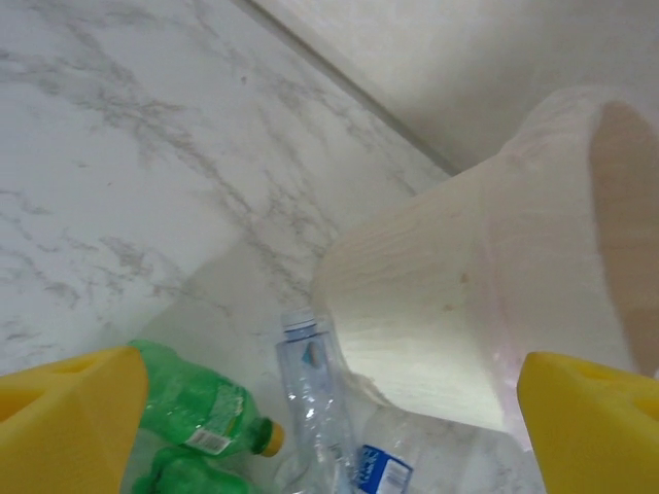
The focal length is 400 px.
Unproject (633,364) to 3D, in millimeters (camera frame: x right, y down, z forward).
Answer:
(151, 59, 197)

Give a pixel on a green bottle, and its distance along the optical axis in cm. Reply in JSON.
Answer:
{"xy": [195, 407], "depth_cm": 30.0}

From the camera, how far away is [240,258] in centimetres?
41.4

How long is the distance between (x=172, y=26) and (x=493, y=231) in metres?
0.394

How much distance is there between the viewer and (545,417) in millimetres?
84

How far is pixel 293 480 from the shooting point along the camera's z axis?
0.393 meters

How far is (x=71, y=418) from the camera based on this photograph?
0.070m

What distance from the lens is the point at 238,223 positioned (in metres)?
0.421

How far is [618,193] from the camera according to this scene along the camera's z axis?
385 millimetres

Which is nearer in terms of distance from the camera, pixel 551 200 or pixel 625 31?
pixel 551 200

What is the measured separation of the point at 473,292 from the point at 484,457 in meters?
0.421

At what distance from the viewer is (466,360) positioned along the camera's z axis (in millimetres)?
275

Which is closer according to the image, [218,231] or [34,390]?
[34,390]

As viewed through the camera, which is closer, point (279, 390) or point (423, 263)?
point (423, 263)

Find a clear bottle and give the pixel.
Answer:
[309, 401]

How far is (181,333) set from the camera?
1.190ft

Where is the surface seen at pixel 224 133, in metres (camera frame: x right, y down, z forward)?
(-0.112, -0.122, 0.437)

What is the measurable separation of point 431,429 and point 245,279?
315 mm

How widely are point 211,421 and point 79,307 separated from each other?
0.461 ft
